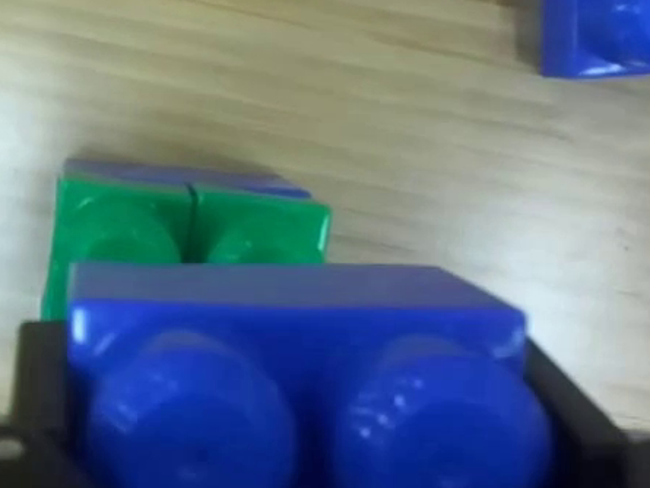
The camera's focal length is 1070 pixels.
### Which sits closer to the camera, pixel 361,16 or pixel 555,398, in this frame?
pixel 555,398

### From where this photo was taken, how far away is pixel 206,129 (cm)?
30.4 centimetres

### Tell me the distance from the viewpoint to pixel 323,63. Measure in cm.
30.7 centimetres

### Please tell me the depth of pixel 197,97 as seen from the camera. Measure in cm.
30.2 centimetres

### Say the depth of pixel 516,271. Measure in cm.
32.9 centimetres

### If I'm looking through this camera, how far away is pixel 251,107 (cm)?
30.5 centimetres

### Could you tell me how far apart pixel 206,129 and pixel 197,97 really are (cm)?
0.9 centimetres

